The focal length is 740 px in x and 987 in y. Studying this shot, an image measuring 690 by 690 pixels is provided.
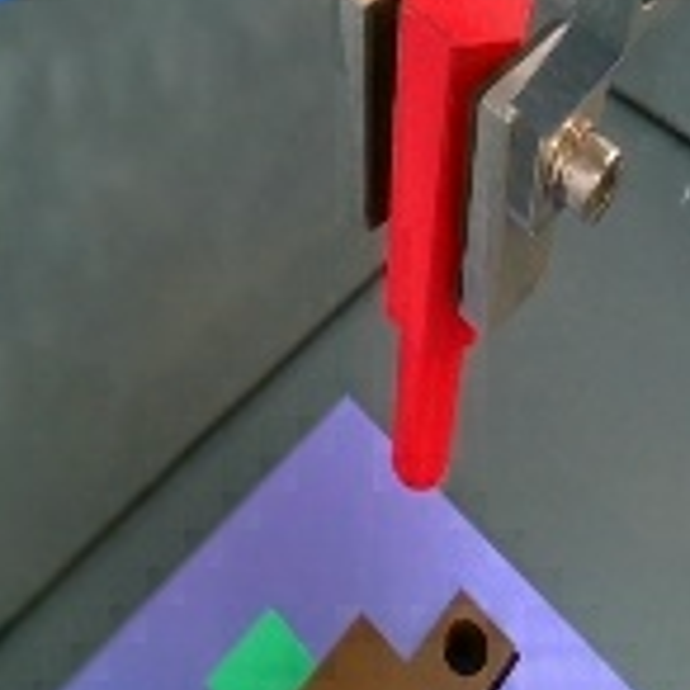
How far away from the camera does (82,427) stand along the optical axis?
1.331 feet

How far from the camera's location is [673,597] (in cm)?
37.8

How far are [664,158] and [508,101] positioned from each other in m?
0.52

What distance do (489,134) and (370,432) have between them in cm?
27.0

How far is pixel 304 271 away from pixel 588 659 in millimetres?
251

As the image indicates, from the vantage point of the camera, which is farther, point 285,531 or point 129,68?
point 129,68

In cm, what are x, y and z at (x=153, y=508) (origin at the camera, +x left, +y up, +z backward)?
(10.7, -6.9, -42.1)

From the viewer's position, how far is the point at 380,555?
1.108 feet

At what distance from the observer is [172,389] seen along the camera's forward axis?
1.414ft

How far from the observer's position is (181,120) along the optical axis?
435 mm

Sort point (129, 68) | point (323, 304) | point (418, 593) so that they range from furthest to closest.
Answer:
point (323, 304)
point (129, 68)
point (418, 593)

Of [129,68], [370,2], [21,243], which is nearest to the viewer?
[370,2]

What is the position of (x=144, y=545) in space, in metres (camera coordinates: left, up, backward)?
(0.109, -0.083, -0.410)

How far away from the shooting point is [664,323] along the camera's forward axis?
1.567 ft

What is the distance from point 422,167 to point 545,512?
313 millimetres

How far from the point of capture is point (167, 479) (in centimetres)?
43.1

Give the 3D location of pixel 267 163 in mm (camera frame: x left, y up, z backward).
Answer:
(47, 83, -462)

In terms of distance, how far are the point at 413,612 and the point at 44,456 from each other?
0.20m

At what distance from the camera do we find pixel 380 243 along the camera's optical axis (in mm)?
503

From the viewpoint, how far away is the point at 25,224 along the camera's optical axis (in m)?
0.39

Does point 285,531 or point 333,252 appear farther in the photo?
point 333,252

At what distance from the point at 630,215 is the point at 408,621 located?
323 millimetres
